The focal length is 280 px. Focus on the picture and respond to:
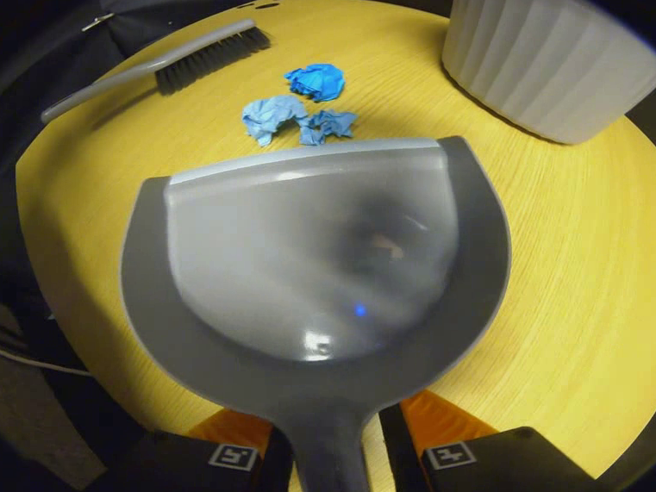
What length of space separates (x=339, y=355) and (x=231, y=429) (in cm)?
7.5

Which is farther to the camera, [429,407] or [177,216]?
[177,216]

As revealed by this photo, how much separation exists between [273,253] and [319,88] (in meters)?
0.180

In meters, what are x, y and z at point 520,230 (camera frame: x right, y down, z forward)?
(0.158, -0.017, 0.187)

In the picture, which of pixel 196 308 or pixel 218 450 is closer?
pixel 218 450

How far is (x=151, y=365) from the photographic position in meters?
0.164

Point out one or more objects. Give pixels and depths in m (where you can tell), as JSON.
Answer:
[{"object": "grey dustpan", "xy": [312, 246], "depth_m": 0.160}, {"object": "bin", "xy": [540, 56]}, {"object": "grey broom", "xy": [170, 69]}, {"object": "yellow table", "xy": [584, 289]}]

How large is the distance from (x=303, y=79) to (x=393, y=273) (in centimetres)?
21.3

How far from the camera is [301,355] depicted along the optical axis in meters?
0.140

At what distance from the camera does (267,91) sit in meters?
0.244

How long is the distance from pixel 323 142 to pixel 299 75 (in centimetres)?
9.3

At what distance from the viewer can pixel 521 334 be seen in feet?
0.527

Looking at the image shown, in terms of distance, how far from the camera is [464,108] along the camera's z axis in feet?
0.760

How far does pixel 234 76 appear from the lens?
10.22 inches

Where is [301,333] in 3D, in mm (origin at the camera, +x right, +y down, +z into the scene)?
(-15, 54, 145)

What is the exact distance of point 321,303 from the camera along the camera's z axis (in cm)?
15.0

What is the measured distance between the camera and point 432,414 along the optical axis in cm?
8.5

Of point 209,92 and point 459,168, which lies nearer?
point 459,168
